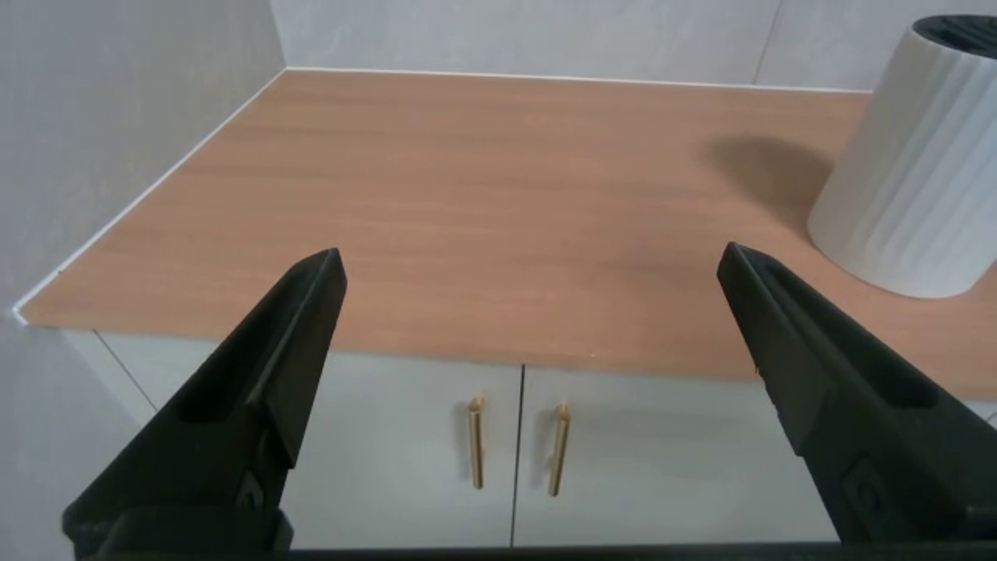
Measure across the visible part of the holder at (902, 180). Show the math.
Real size ~ 21.5 cm
Opposite edges: (902, 35), (902, 293)
Apparent size = 293 - 35 = 258 px
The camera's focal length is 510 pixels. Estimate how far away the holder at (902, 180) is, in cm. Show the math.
Distance from the camera = focal length * real size / apparent size = 510 * 21.5 / 258 = 42.5 cm
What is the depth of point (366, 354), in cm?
39.0
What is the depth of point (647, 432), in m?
0.472
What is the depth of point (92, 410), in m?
0.507
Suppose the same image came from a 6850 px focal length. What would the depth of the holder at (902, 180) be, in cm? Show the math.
Distance from the camera = focal length * real size / apparent size = 6850 * 21.5 / 258 = 570.8 cm
